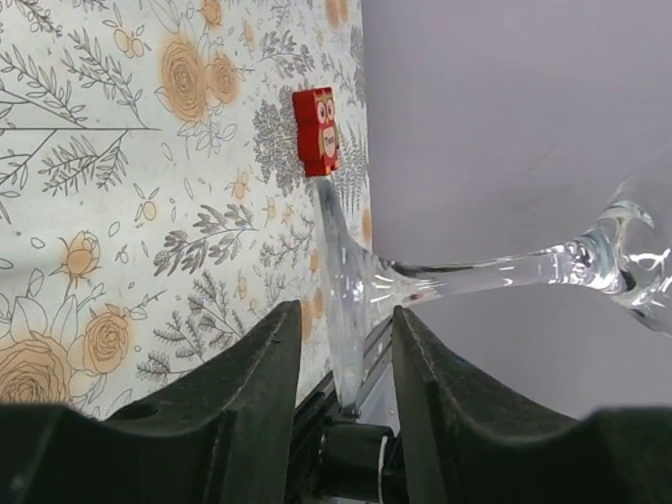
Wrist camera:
1. How far off is pixel (x=23, y=219) from whoever took this picture?
~7 inches
2. Of the two, pixel (x=371, y=103) and pixel (x=214, y=434), which is closest to the camera?
pixel (x=214, y=434)
3. Of pixel (x=166, y=348) and pixel (x=499, y=230), is the latter farther from the camera? Reply YES or NO.
YES
4. What distance separates pixel (x=618, y=184) from the camera?
~24 inches
5. Estimate the distance between the camera and pixel (x=315, y=352).
~18 inches
